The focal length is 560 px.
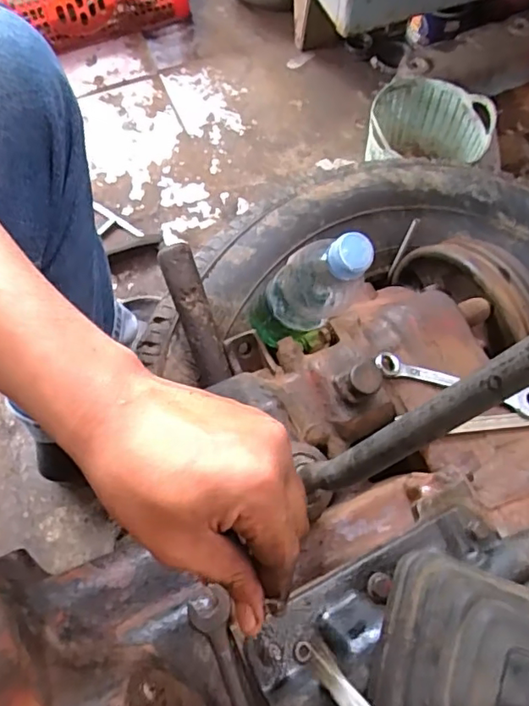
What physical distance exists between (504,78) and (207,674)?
91.7 centimetres

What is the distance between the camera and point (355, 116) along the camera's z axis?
0.908 metres

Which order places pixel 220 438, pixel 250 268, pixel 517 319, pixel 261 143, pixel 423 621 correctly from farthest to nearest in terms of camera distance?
pixel 261 143, pixel 250 268, pixel 517 319, pixel 423 621, pixel 220 438

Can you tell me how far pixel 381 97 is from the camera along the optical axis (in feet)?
2.585

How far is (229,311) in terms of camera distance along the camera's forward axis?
24.70 inches

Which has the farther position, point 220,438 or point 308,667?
point 308,667

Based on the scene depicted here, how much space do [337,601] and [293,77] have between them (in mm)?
842

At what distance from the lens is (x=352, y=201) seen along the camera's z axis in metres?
0.663

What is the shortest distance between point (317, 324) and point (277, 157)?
1.530 feet

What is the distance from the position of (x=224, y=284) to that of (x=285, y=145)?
0.384 meters

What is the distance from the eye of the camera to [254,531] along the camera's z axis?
25.3 centimetres

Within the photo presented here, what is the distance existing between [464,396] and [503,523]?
0.267m

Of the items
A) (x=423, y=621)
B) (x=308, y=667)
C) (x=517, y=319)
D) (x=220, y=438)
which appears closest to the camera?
(x=220, y=438)

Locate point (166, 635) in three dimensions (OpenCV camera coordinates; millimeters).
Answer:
(-64, 184, 375)

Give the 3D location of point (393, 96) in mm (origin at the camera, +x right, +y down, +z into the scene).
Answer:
(185, -369, 793)

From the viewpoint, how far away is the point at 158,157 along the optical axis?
90.8cm

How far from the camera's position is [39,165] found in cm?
36.4

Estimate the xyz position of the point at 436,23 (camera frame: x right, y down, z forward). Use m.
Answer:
(0.263, -0.506, 0.841)

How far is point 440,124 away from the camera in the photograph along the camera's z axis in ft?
2.697

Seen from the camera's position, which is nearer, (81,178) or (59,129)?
(59,129)

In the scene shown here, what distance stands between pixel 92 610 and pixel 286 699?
13.9cm

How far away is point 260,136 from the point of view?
0.910 metres

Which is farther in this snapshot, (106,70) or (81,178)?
(106,70)
